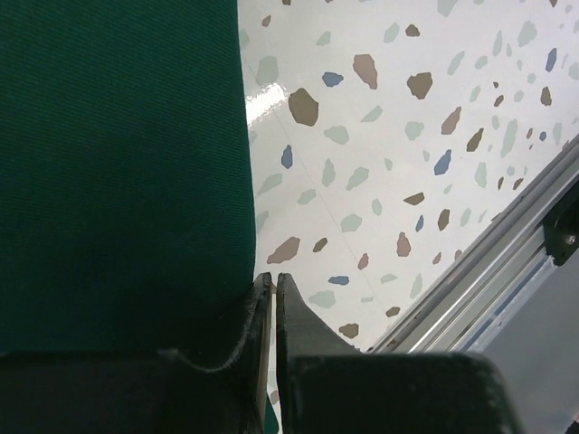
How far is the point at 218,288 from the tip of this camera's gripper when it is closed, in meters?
0.029

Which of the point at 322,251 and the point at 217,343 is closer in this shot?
the point at 217,343

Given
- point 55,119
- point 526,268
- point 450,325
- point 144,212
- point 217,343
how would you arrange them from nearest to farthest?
point 217,343
point 55,119
point 144,212
point 450,325
point 526,268

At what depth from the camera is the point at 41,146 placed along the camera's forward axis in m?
0.113

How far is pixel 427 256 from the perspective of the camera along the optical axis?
0.835ft

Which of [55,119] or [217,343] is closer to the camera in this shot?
[217,343]

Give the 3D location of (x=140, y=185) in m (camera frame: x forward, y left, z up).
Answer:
(0.131, 0.058, 0.013)

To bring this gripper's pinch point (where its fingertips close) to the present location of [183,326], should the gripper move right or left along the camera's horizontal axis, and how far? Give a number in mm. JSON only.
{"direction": "left", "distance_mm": 42}

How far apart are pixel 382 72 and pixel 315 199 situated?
75mm

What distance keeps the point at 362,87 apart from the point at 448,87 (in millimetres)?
66

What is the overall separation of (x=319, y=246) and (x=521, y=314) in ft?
0.932

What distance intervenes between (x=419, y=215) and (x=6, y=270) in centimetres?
21.6

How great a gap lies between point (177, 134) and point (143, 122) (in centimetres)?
1.2

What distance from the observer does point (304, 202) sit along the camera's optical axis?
0.609ft

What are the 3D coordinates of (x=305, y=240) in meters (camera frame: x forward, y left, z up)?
(0.194, -0.005, -0.011)

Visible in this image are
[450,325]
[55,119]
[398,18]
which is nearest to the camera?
[55,119]

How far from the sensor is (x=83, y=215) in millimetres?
125

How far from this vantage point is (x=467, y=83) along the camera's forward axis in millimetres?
218

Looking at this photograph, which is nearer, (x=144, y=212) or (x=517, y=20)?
(x=144, y=212)

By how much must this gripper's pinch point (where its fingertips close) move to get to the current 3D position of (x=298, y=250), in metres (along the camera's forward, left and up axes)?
(0.045, -0.010, 0.007)

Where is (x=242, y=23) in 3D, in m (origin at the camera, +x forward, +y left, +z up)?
(0.142, 0.022, 0.080)

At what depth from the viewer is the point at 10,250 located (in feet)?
0.383

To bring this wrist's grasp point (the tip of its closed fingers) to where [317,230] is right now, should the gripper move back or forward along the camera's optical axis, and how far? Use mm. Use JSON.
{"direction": "forward", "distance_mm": 48}

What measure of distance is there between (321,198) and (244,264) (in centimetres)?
5.7

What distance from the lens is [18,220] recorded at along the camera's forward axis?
11.5cm

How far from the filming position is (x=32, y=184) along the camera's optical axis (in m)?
0.115

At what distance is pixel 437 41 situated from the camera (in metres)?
0.196
